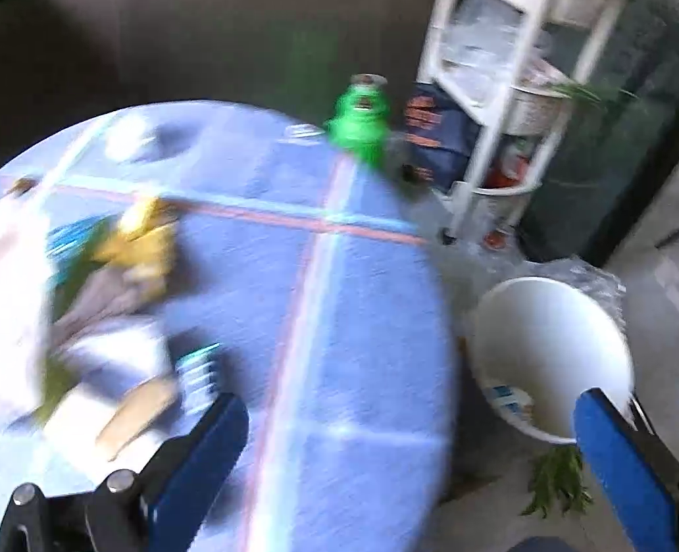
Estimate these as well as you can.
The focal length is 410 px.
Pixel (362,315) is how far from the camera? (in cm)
Somewhere near 27.2 centimeters.

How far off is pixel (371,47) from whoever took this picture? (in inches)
Depth: 41.2 inches.

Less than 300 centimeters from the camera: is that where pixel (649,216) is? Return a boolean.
true

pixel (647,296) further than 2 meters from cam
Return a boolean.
false

